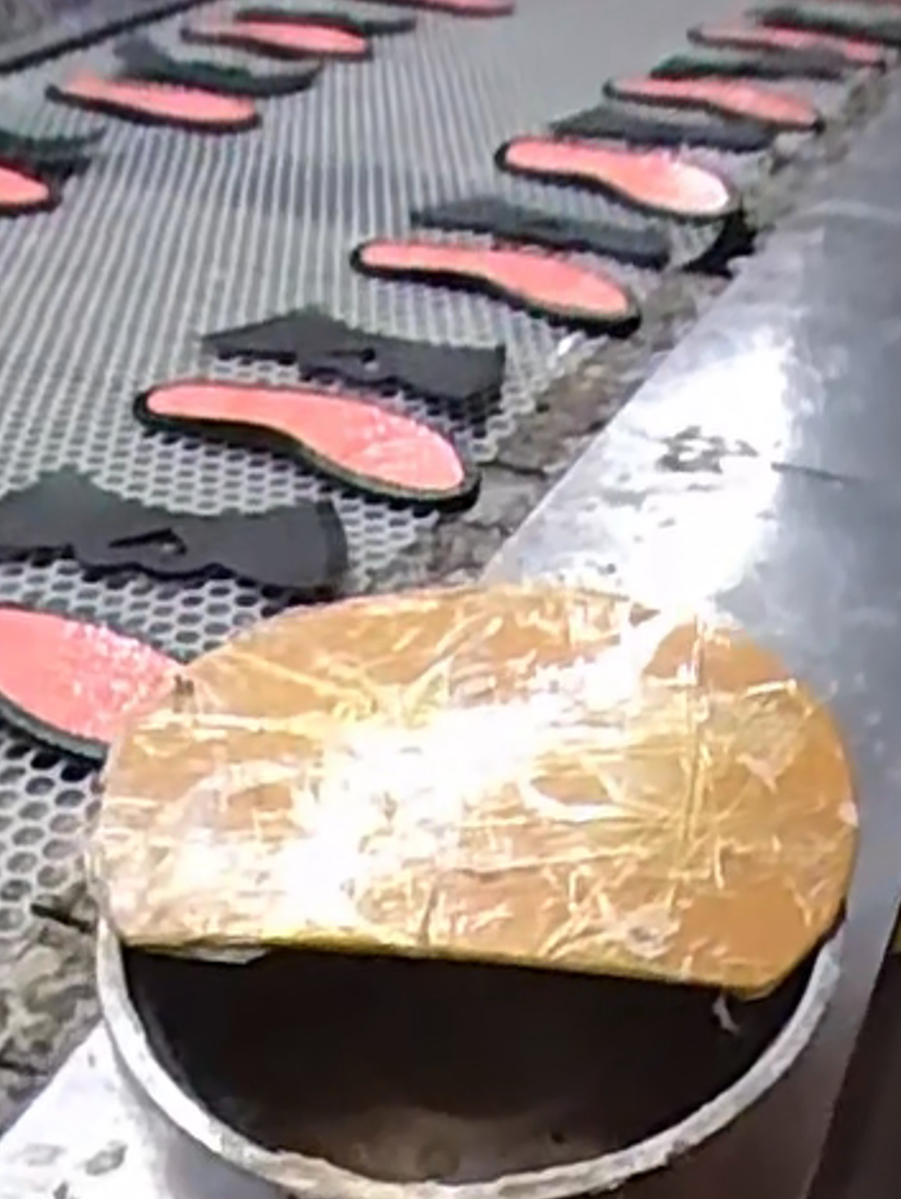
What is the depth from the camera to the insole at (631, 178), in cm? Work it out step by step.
Opposite edges: (499, 147), (737, 208)
Actual size parallel to the image plane ≈ 20.4 cm
Size in pixels = √((737 - 499)² + (208 - 147)²) = 246 px
Focal length ≈ 1460 px
Depth = focal length × actual size / size in pixels = 1460 × 20.4 / 246 = 121.1 cm
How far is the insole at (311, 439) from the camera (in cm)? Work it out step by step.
Opposite edges: (154, 386), (477, 491)
Actual size parallel to the image plane ≈ 20.1 cm
Size in pixels = √((477 - 154)² + (491 - 386)²) = 340 px
Depth = focal length × actual size / size in pixels = 1460 × 20.1 / 340 = 86.3 cm
